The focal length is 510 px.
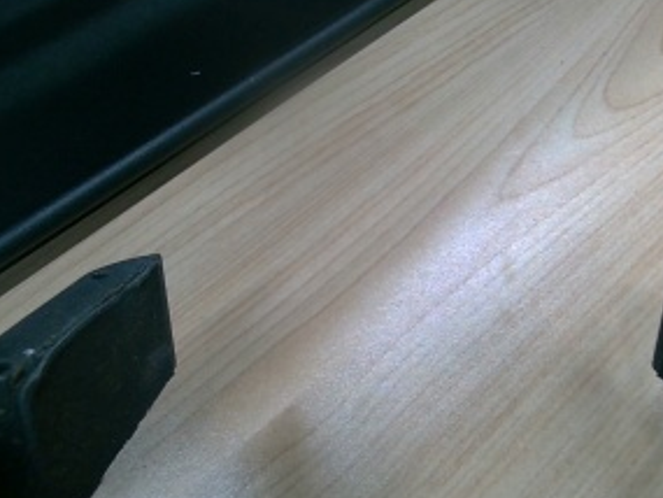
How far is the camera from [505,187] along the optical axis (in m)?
0.159

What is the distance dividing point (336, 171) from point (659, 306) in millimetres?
107

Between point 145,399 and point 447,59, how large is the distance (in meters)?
0.171

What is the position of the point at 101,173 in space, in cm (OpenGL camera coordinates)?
(-8.2, 2.7, -18.4)

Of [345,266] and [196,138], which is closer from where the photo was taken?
[345,266]

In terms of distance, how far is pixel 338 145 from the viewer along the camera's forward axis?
18.5 cm

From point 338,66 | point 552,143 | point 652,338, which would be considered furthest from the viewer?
point 338,66

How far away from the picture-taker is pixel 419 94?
7.55 inches

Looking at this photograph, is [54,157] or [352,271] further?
[54,157]

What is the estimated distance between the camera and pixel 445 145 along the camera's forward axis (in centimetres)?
17.4

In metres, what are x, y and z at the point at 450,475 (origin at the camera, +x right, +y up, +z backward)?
(0.028, -0.053, -0.116)

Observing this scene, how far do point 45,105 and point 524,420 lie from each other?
0.706 ft

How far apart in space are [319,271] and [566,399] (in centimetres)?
7.6

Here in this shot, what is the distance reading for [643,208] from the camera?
0.472ft

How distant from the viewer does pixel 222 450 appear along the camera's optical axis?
0.130 metres

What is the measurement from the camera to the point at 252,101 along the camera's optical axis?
7.95 inches

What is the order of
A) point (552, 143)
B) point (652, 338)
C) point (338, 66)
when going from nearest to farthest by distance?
point (652, 338), point (552, 143), point (338, 66)

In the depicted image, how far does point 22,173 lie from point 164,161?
0.052 metres

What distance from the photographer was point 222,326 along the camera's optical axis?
15.1cm

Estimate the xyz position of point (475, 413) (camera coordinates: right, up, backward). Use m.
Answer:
(0.035, -0.040, -0.122)

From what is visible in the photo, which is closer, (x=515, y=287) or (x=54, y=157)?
(x=515, y=287)

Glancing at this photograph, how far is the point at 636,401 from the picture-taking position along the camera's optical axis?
11.5 cm

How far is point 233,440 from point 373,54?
159mm
